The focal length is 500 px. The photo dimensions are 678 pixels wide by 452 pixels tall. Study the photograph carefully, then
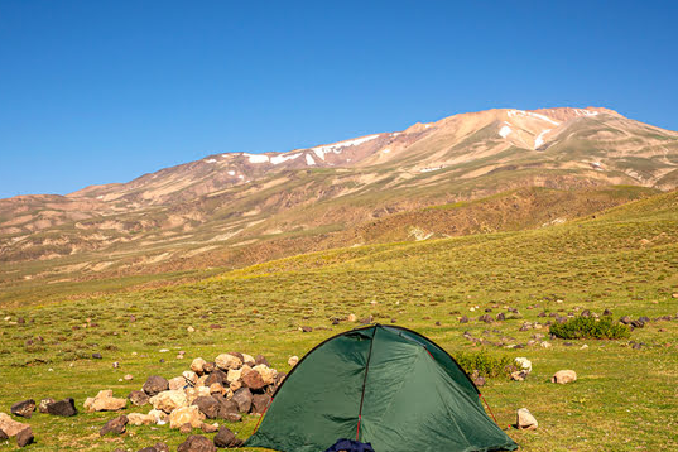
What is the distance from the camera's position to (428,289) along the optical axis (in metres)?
48.3

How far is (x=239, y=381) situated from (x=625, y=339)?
60.7 ft

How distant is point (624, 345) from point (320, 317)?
72.7 ft

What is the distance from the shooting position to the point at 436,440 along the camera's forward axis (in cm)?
1219

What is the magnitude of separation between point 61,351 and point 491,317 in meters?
25.3

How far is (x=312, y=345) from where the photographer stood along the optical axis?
28.4 metres

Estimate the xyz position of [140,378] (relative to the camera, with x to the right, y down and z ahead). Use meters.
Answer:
(-8.45, 6.58, 22.30)

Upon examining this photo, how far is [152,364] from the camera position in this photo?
83.2ft

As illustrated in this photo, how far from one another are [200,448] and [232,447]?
4.08 feet

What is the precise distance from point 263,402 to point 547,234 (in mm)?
68609

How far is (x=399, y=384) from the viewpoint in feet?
42.5

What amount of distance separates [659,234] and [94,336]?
63.5m

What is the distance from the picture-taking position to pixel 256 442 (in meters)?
13.6

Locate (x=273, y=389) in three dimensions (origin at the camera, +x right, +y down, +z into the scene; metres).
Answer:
(-2.19, 5.62, 17.29)

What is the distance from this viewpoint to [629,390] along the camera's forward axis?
15.8m

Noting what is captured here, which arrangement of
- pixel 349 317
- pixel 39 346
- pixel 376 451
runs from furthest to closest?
1. pixel 349 317
2. pixel 39 346
3. pixel 376 451

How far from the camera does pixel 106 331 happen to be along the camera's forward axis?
34.8 metres

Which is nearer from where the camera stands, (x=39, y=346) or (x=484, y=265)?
(x=39, y=346)

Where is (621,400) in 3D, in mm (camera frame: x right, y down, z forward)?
(8905, 5518, 14862)

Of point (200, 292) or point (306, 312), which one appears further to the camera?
point (200, 292)

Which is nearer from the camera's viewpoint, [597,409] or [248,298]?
[597,409]

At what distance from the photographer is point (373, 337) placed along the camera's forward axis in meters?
13.9

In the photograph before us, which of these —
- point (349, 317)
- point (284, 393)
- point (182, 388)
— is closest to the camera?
point (284, 393)
